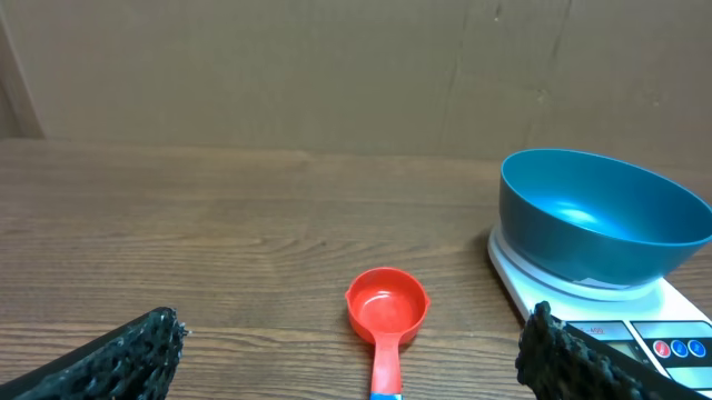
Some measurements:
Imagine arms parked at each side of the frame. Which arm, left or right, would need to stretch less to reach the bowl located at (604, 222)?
right
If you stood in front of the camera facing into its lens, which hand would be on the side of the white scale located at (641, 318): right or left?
left
